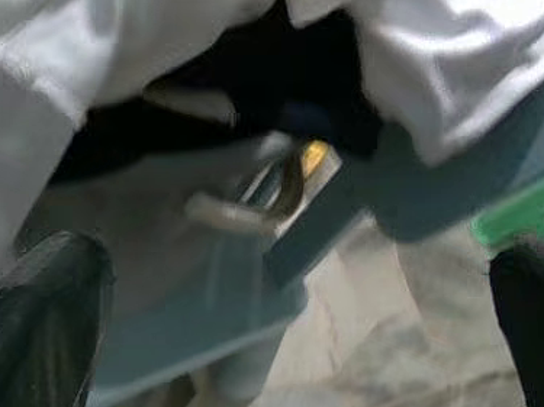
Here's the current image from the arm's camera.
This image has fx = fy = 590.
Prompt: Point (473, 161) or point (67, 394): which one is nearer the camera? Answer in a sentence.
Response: It looks like point (67, 394) is nearer.

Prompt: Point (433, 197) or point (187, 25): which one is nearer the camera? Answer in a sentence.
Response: It looks like point (187, 25) is nearer.

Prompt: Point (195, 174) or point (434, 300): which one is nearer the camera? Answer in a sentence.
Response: It looks like point (195, 174) is nearer.

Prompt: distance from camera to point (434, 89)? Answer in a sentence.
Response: I'd estimate 29.5 centimetres.

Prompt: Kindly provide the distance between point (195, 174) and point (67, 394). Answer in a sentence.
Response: That's roughly 22.6 centimetres.

